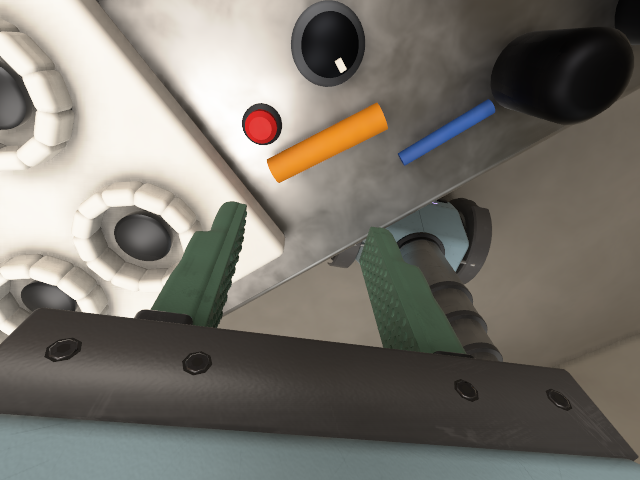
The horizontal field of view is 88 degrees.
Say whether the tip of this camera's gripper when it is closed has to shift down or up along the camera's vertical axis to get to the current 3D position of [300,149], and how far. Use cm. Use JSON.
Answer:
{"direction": "up", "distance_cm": 11.4}

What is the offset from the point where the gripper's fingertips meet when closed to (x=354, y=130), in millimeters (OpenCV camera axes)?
(50, -134, 260)

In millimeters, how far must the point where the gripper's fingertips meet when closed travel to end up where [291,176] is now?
307

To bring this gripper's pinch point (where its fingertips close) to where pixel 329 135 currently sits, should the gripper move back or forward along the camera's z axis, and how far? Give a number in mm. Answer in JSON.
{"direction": "forward", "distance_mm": 266}

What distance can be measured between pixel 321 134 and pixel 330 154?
0.027 m

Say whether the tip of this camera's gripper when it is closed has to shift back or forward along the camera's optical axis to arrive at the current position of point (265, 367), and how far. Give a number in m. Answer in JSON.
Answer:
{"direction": "back", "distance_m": 0.094}

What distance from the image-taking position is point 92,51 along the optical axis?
34.0cm

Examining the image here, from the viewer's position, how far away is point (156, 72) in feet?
1.314

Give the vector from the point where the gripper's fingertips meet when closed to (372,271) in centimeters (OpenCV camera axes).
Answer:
(2.8, 1.6, -1.4)

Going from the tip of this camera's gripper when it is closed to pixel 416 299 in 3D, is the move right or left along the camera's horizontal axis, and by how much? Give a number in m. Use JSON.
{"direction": "right", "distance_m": 0.038}

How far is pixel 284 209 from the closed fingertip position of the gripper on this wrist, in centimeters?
35.5

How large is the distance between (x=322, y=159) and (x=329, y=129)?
38 mm

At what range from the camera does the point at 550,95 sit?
33.2 centimetres

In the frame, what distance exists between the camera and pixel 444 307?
835mm

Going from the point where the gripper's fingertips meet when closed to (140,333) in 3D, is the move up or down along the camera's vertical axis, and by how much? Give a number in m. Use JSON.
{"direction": "down", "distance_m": 0.019}

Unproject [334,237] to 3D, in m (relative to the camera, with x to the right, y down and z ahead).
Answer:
(0.023, -0.004, 0.531)

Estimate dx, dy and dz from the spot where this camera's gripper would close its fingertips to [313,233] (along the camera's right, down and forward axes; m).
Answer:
(-0.004, -0.008, 0.373)

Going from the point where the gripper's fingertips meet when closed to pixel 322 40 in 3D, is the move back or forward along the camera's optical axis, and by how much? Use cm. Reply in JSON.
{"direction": "forward", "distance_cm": 20.3}

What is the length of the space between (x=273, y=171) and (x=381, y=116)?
15.3cm

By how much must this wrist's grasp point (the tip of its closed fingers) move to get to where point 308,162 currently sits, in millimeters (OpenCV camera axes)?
(-9, -99, 279)
